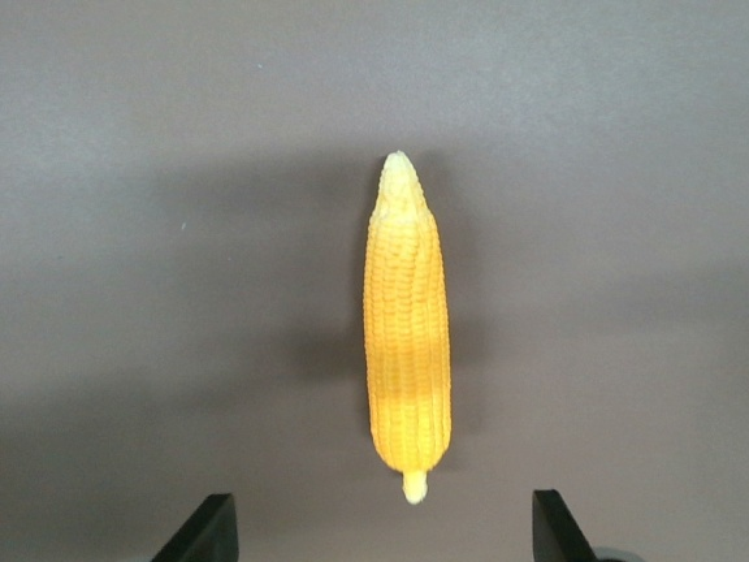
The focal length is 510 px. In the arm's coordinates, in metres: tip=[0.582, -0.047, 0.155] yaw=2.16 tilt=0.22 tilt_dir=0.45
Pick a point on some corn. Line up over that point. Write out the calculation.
Corn: pixel (408, 351)
Spot straight below the gripper: (403, 350)
Gap right in the picture ≈ 0.003 m
Gap up in the picture ≈ -0.001 m
Picture right, in the arm's axes = (cos(yaw), sin(yaw)) = (cos(2.16), sin(2.16)) = (-0.556, 0.831)
Picture up, in the arm's axes = (-sin(yaw), cos(yaw)) = (-0.831, -0.556)
Move = gap right × picture right + gap up × picture up = 0.003 × (-0.556, 0.831) + (-0.001) × (-0.831, -0.556) = (-0.001, 0.003) m
Goal = tip + move = (0.582, -0.047) + (-0.001, 0.003) = (0.581, -0.044) m
Distance to move = √((-0.001)² + 0.003²) = 0.003 m
Lined up already (within 0.02 m)? 0.003 < 0.02, so yes
